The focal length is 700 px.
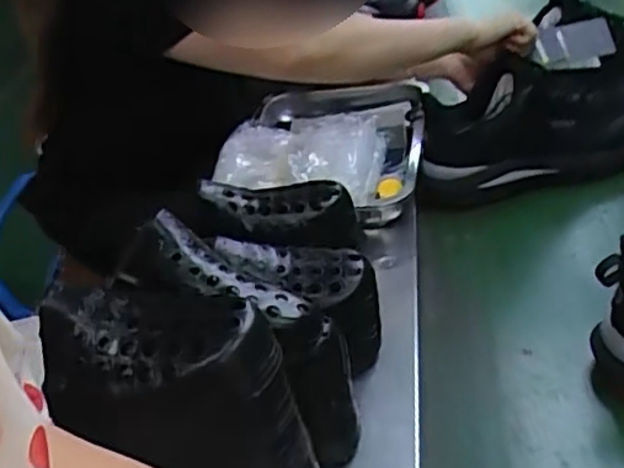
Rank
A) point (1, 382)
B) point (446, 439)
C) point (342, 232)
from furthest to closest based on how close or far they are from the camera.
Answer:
point (342, 232) > point (446, 439) > point (1, 382)

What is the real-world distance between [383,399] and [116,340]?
0.27 metres

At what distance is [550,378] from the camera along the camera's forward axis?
638 millimetres

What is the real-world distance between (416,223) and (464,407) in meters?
0.26

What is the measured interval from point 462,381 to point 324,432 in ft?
0.56

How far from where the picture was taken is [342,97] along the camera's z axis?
0.97 meters

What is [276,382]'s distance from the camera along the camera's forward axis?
0.44m

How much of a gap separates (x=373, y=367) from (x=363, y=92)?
1.476 ft

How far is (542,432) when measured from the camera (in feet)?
1.91

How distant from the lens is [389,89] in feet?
3.23

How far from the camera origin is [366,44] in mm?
707

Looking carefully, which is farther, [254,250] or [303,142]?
[303,142]

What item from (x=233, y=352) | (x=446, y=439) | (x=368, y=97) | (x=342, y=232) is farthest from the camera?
(x=368, y=97)

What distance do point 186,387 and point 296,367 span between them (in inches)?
3.75

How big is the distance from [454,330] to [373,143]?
0.26m

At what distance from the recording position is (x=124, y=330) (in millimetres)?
440

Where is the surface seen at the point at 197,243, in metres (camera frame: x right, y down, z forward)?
(-0.082, 0.007, 0.502)

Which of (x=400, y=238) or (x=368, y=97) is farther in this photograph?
(x=368, y=97)

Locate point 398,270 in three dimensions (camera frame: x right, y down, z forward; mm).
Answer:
(96, 40, 782)

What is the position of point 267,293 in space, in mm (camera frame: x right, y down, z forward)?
(-32, 43, 502)

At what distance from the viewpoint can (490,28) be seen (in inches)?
31.52

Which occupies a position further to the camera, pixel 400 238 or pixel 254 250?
pixel 400 238

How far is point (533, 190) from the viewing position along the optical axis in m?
0.85
